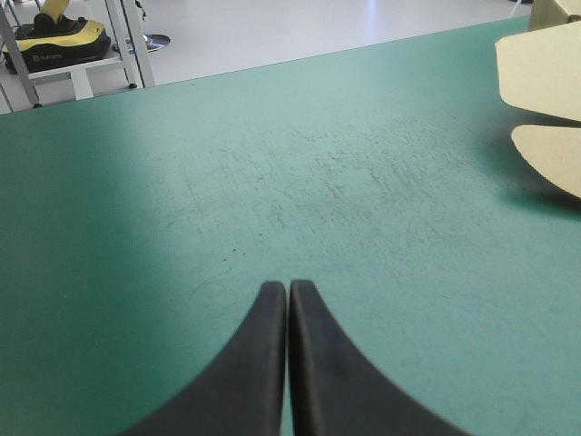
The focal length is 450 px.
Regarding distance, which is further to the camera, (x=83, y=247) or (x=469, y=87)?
(x=469, y=87)

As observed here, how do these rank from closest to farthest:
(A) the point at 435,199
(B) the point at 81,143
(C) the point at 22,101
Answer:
1. (A) the point at 435,199
2. (B) the point at 81,143
3. (C) the point at 22,101

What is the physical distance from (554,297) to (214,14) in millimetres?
3646

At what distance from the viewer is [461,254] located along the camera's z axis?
384 mm

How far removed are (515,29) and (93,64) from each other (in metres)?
2.138

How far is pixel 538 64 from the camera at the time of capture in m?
0.487

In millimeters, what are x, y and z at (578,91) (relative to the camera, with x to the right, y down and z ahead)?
(298, -107, 463)

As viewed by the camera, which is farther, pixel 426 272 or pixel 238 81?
pixel 238 81

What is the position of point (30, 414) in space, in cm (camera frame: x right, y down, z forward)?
(-16.5, 14.1, 29.1)

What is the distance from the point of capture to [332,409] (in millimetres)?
64

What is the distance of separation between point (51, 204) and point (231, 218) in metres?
0.197

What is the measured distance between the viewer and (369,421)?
0.060 m

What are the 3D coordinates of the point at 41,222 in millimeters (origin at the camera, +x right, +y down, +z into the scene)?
(-245, 27, 453)

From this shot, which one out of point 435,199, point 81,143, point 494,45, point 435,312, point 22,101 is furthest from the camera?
point 22,101

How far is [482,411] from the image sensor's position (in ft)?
0.907

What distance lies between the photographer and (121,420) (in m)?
0.285

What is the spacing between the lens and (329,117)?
60.4 cm

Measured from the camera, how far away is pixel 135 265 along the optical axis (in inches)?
15.56

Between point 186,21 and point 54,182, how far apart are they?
3284 mm

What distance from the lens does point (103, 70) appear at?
2504 mm

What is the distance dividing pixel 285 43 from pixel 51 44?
1.355 meters

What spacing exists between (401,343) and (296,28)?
10.230 feet

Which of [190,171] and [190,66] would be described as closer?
[190,171]
